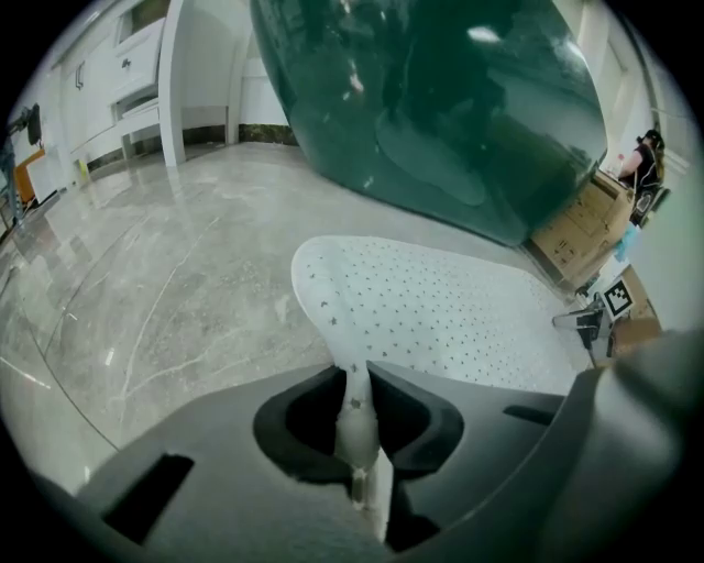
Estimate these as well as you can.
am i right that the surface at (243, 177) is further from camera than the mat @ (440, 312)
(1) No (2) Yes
2
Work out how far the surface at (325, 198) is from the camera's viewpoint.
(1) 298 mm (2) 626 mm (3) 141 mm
1
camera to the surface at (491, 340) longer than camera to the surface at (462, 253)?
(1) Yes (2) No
2
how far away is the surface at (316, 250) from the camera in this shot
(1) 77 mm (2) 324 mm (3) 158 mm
3
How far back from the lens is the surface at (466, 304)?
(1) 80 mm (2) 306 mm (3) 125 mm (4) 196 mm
4
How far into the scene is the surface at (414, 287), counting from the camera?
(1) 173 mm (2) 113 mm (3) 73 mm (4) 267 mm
1
